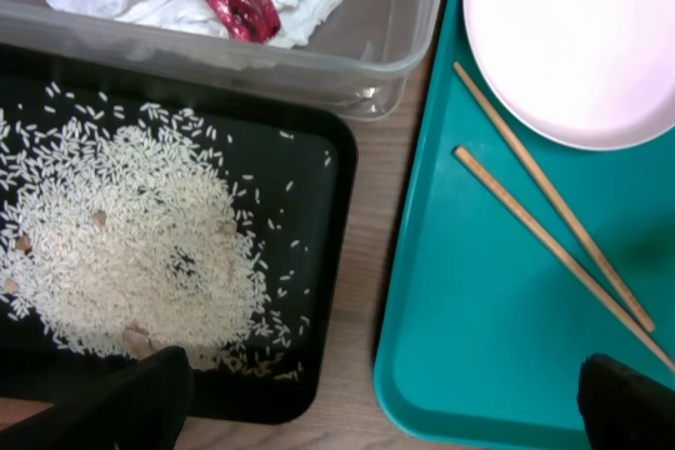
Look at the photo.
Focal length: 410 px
Prompt: Operator question: how far should I jog the arm left/right and up/down to center on the black tray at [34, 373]? Write numbers in words.
Response: twenty-two centimetres left, then twelve centimetres down

Prompt: Determine if the end effector, advanced 5 centimetres along its pointing direction, would still be short of the black tray.
Response: yes

